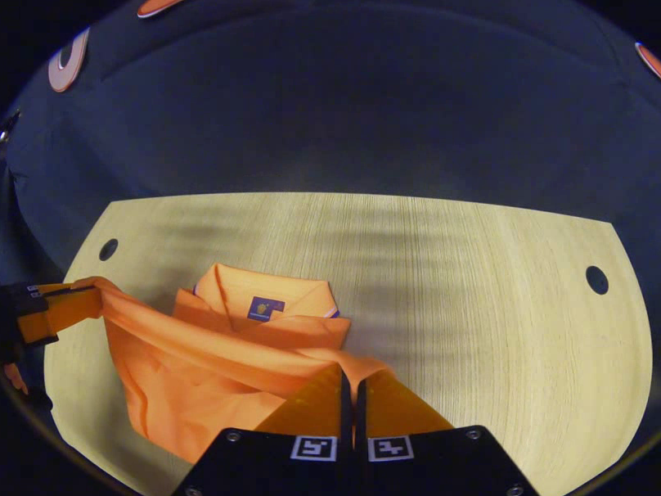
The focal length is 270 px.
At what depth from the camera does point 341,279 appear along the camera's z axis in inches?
11.78

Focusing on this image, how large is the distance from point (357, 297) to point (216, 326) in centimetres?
16.7

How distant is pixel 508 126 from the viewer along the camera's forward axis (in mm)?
209

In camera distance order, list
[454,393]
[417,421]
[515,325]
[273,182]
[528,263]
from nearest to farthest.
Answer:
[417,421], [454,393], [515,325], [528,263], [273,182]

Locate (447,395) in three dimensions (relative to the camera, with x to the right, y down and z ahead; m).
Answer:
(0.109, 0.159, 0.195)

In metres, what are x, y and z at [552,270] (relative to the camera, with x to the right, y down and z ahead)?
(0.296, 0.032, 0.258)

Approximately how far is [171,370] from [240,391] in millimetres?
92

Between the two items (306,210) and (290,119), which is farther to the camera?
(306,210)

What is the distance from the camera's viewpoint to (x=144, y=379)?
0.718 ft

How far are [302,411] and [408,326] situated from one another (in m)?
0.19

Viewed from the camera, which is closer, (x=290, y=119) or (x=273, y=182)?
(x=290, y=119)

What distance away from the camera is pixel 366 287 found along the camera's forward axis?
0.29 metres

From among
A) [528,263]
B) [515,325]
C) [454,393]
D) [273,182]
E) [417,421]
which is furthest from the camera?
[273,182]

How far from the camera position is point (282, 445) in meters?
0.06

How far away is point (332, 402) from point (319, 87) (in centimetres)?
28.5

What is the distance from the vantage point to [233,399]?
0.21 meters

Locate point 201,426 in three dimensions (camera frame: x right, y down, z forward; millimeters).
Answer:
(-141, 209, 189)

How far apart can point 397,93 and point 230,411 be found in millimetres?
393

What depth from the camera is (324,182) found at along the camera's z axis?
0.36 meters

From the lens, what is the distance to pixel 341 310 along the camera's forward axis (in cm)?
27.5

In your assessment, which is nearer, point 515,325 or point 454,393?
point 454,393

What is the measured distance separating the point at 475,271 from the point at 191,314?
1.147ft

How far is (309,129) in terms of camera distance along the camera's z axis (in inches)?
10.80
